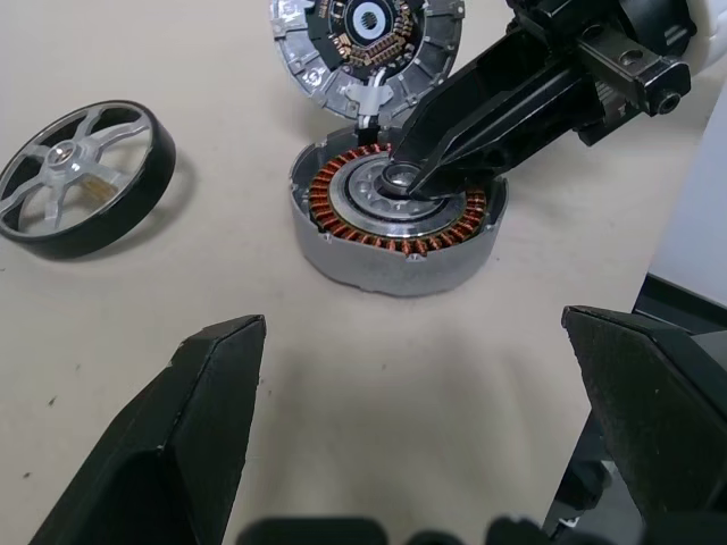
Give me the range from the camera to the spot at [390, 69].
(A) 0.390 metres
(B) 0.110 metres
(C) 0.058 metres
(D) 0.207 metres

(D)

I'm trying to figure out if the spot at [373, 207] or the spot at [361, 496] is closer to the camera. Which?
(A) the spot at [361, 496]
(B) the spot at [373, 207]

(A)

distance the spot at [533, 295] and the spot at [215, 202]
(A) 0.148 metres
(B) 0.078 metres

(A)

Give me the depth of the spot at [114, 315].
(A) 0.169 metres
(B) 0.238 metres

(A)

